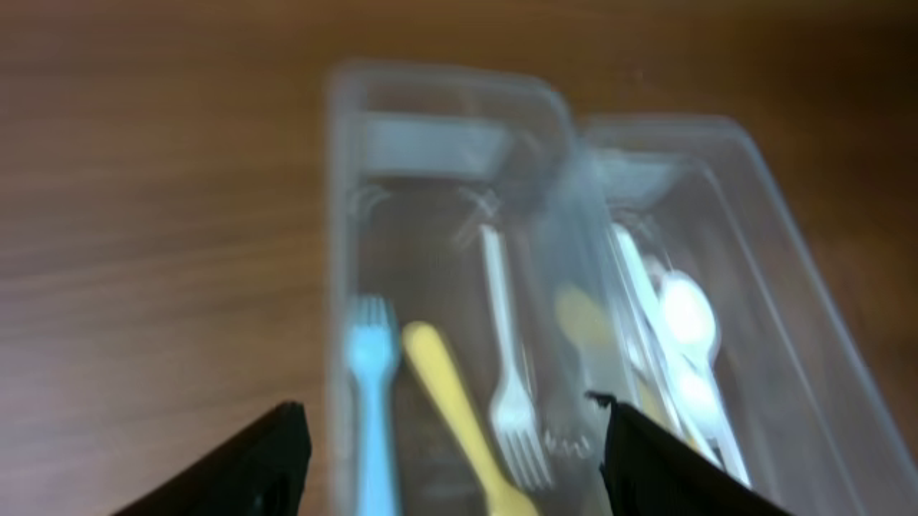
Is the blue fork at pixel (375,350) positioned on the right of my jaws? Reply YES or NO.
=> NO
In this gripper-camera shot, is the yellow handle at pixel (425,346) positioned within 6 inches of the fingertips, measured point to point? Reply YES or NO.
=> NO
